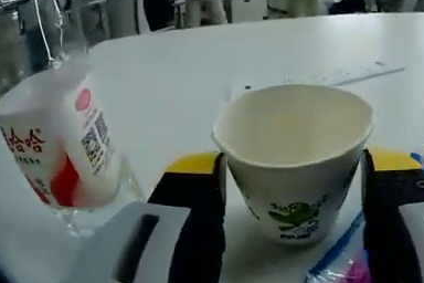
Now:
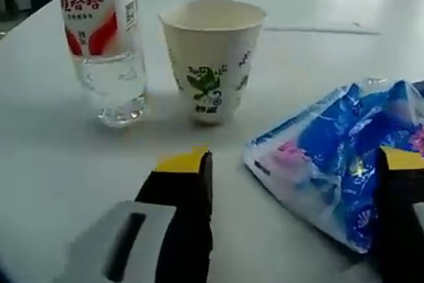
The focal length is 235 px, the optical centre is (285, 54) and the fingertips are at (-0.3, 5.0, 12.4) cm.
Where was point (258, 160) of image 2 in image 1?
out of view
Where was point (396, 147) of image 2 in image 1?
out of view
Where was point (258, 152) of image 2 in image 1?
out of view
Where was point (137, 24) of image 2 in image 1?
[109, 153]
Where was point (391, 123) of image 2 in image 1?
out of view
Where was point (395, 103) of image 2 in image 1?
out of view
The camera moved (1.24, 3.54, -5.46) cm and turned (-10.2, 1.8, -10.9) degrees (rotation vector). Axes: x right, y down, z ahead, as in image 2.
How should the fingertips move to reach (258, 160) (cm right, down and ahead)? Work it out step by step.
Same point in image 1: out of view, so can't triangulate
Estimated depth ~ 13.8 cm
Right of the camera ~ -1.7 cm
Down from the camera ~ 6.8 cm
Offset = (right, down, depth) - fingertips = (-1.7, 6.8, 13.8) - (-0.3, 5.0, 12.4) = (-1.4, 1.8, 1.4) cm
Would closing now pinch that exact spot? maybe
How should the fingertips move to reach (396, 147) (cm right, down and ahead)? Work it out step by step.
Same point in image 1: out of view, so can't triangulate
Estimated depth ~ 15.2 cm
Right of the camera ~ 8.3 cm
Down from the camera ~ 7.0 cm
Offset = (right, down, depth) - fingertips = (8.3, 7.0, 15.2) - (-0.3, 5.0, 12.4) = (8.6, 2.0, 2.8) cm
Would closing now pinch that exact spot? no
